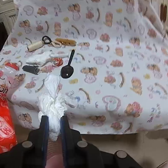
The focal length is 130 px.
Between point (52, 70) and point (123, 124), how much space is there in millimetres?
197

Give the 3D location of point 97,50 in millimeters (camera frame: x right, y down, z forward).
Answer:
(39, -90, 347)

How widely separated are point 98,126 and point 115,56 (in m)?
0.177

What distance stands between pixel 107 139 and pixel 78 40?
46.0cm

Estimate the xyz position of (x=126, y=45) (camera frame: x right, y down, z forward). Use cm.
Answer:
(13.6, -11.7, 36.9)

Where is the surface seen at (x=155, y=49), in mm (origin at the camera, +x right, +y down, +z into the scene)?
(236, -107, 356)

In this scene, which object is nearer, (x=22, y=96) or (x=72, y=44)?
(x=22, y=96)

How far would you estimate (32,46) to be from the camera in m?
0.357

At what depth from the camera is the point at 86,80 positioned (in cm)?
26.1

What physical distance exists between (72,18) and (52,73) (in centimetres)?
19.5

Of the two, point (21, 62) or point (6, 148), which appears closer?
point (6, 148)

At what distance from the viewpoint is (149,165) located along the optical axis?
0.464 m

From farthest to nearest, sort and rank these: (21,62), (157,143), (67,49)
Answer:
(157,143) > (67,49) > (21,62)

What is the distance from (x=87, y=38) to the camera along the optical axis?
0.390m

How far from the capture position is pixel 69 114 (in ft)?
0.765

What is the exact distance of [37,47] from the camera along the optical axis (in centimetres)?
36.9

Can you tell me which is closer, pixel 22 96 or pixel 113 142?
pixel 22 96

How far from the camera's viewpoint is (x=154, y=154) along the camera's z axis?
0.502m

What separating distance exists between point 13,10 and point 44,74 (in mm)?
568

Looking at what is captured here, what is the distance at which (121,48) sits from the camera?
0.357m

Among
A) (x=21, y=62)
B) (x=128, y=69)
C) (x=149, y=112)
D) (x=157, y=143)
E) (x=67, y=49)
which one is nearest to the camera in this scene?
(x=149, y=112)

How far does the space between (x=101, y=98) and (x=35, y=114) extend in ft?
0.490

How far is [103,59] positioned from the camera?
1.033ft
